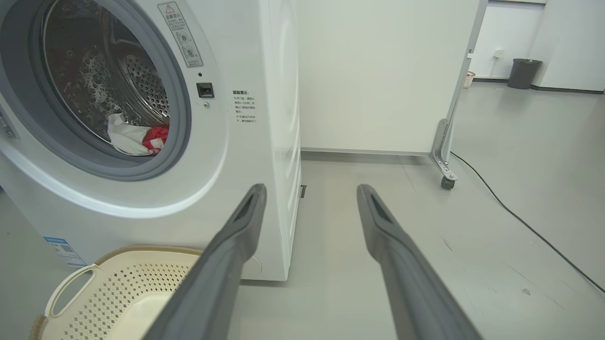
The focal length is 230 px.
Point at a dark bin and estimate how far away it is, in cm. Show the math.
Position in the image: (526, 66)
Edge pixels: (511, 70), (534, 76)
Apparent size = sqrt((534 - 511)^2 + (76 - 70)^2) = 24 px
Physical size ≈ 26.4 cm
Distance = focal length * physical size / apparent size = 230 * 26.4 / 24 = 253.0 cm
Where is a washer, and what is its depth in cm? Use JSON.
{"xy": [181, 65], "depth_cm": 31.6}
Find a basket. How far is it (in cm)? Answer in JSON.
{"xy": [112, 310], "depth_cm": 47.0}
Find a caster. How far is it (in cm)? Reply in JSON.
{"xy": [446, 182], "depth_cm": 86.6}
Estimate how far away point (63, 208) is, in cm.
44.8
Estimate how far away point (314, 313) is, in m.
0.51
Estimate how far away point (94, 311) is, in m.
0.44
